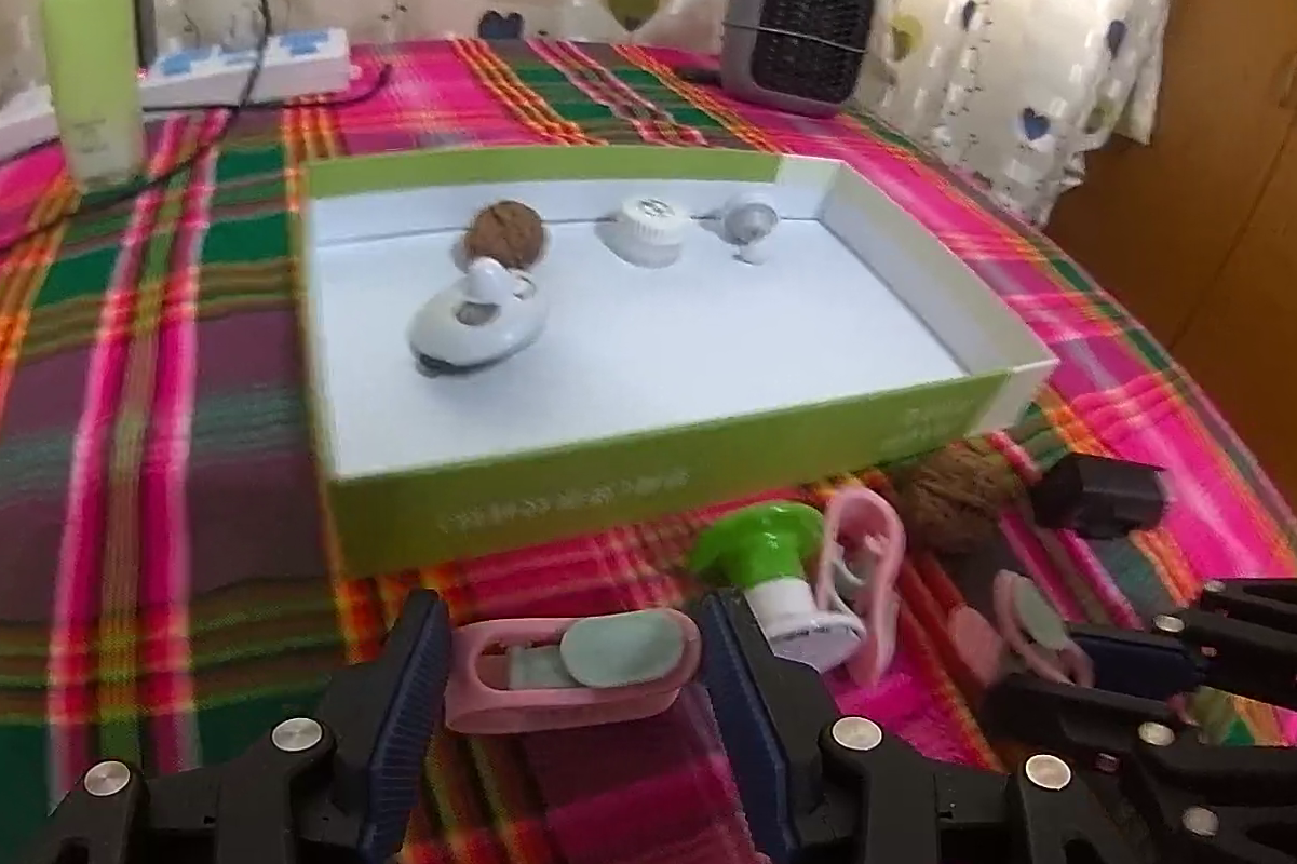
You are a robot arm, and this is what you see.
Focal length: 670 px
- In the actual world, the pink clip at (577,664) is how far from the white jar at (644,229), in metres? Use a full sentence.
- The real-world distance between the pink clip at (577,664) and the white jar at (644,229) is approximately 0.170 m.
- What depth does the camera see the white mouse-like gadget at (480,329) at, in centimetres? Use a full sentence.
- From where the picture was taken, the white mouse-like gadget at (480,329) is about 17.8 cm away.
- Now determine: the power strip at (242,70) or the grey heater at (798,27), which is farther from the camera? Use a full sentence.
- Comparing the power strip at (242,70) with the grey heater at (798,27), the object at greater depth is the grey heater.
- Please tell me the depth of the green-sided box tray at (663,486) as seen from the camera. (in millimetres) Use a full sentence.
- Seen from the camera, the green-sided box tray at (663,486) lies at a depth of 155 mm.
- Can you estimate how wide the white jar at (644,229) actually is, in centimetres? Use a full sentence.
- The span of the white jar at (644,229) from edge to edge is 2.8 cm.
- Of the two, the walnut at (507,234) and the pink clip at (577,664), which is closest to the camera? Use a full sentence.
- Between the walnut at (507,234) and the pink clip at (577,664), the lens is nearest to the pink clip.
